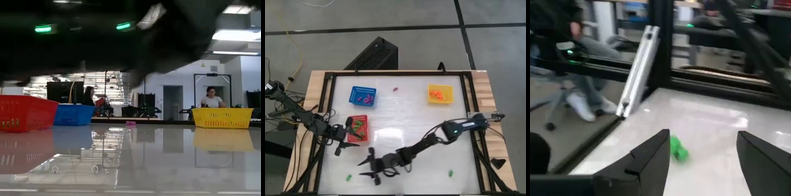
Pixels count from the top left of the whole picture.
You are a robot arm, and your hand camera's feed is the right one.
(1) Gripper pointing at the trinket located at [678, 152] with under 1.6 inches of offset from its axis?
Solution: no
(2) Tell me whether the jaws would still fall short of the trinket located at [678, 152] once pushed 1.6 inches along their axis.
Solution: yes
